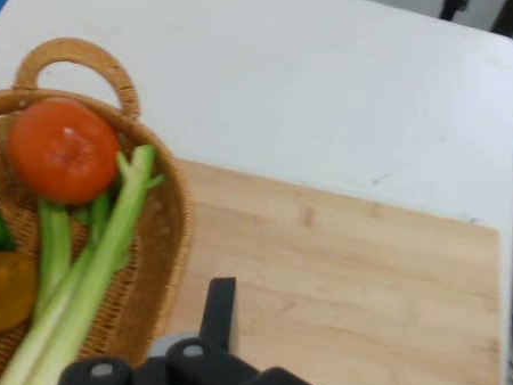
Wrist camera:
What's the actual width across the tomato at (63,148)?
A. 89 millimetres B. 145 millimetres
A
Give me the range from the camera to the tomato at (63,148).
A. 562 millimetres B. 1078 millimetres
A
